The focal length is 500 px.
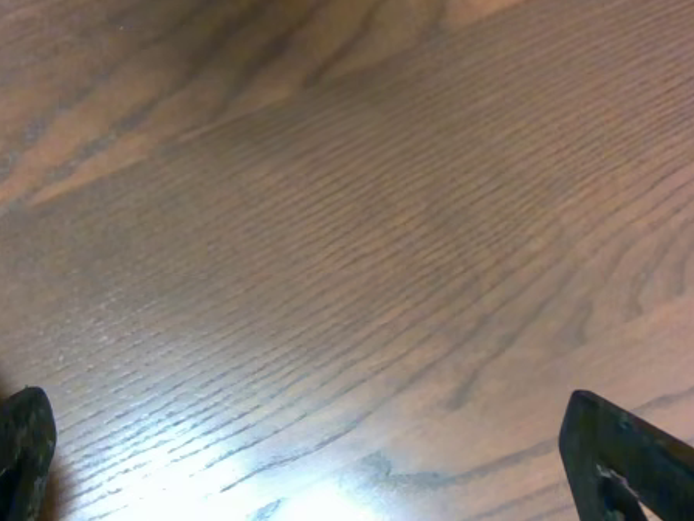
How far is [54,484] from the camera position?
0.228 metres

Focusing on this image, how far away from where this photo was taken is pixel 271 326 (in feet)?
0.807

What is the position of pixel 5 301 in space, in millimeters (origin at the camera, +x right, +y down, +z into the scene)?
(-160, 19, 221)

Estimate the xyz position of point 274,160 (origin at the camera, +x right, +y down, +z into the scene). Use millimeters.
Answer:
(-36, -49, 244)

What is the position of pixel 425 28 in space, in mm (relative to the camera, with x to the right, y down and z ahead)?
(39, -118, 257)

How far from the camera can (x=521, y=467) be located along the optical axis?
27.5 centimetres

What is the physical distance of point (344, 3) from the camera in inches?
9.77

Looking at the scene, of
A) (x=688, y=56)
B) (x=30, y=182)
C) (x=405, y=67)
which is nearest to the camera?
(x=30, y=182)

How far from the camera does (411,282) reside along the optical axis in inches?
10.21

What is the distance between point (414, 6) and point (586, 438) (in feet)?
0.746

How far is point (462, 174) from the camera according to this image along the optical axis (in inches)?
10.34

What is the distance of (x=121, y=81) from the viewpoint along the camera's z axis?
0.228 m

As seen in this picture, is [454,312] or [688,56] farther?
[688,56]

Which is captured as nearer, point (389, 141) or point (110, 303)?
point (110, 303)

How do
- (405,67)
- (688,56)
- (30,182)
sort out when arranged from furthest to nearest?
(688,56) > (405,67) > (30,182)

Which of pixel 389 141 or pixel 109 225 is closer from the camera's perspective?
pixel 109 225

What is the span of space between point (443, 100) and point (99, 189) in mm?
176

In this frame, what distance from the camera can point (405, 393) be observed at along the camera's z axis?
26.1cm

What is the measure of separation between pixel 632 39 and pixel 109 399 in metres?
0.327

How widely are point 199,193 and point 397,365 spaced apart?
0.429ft

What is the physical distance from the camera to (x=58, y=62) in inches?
8.75

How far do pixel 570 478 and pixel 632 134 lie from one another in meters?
0.239

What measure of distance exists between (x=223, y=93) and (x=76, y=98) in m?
0.069
